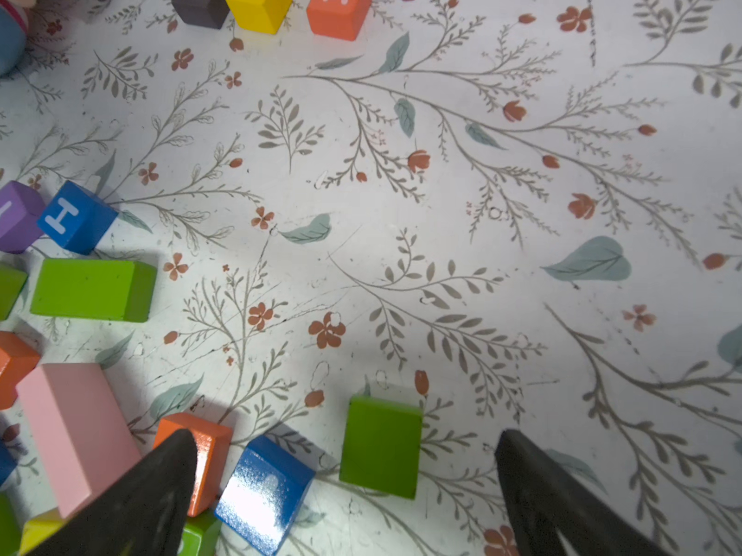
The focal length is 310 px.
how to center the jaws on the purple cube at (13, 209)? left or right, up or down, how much 20.1 centimetres to the left, 3.7 centimetres up
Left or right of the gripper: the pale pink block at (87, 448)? left
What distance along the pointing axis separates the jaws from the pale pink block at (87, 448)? 2.5 centimetres
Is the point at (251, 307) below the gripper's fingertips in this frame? no
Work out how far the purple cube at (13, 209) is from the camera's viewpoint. 18.5 centimetres
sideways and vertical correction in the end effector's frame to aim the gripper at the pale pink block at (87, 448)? 11.2 centimetres to the left, 3.4 centimetres down
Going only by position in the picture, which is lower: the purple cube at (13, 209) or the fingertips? the fingertips
